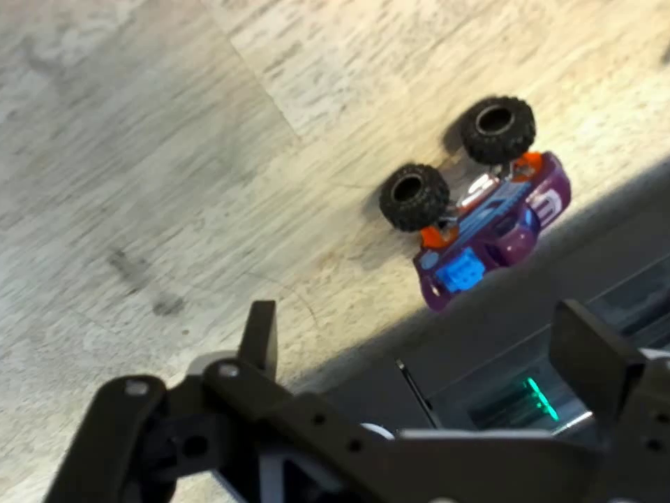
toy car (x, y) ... column 484, row 216
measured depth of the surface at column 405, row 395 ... 25.8 centimeters.
